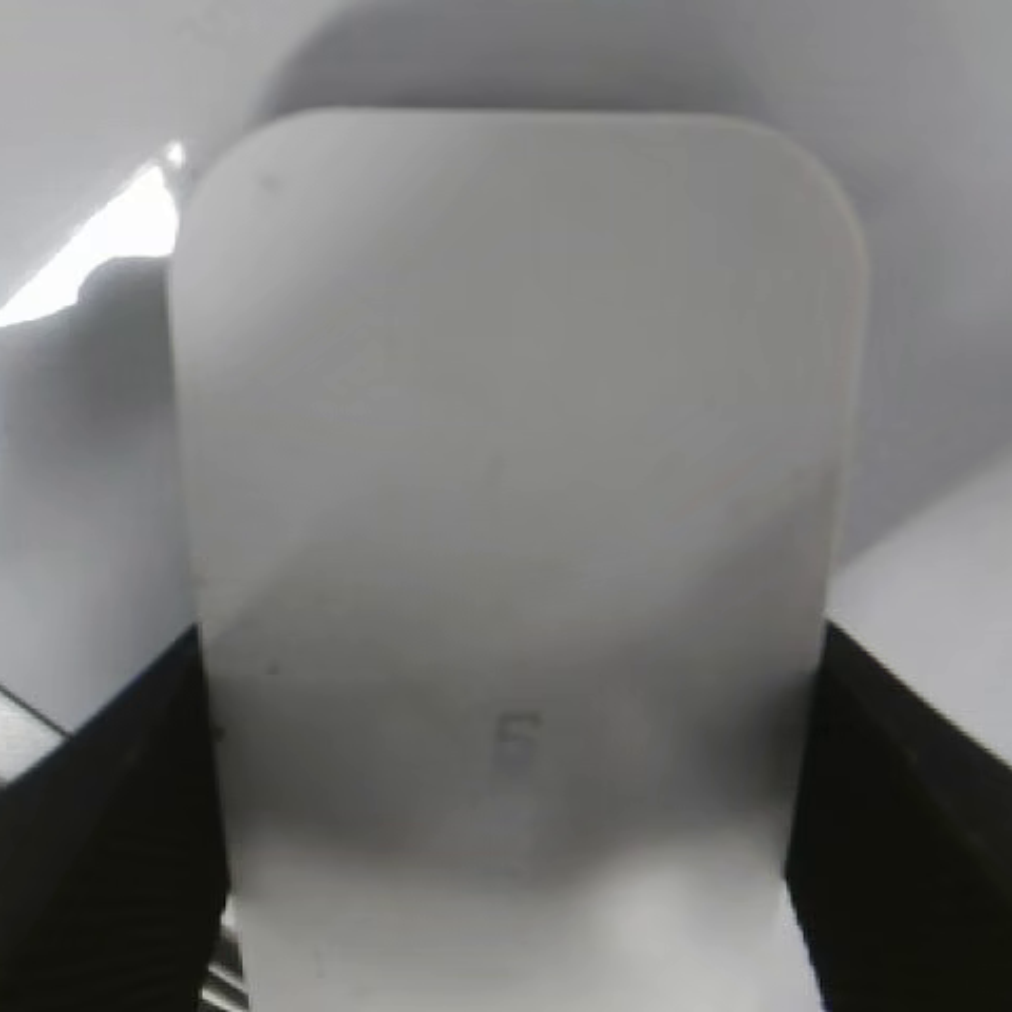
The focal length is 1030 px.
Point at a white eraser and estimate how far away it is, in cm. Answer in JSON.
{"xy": [513, 466], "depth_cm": 9.2}
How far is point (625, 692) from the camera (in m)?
0.101
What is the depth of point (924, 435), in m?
0.149
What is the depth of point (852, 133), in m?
0.127
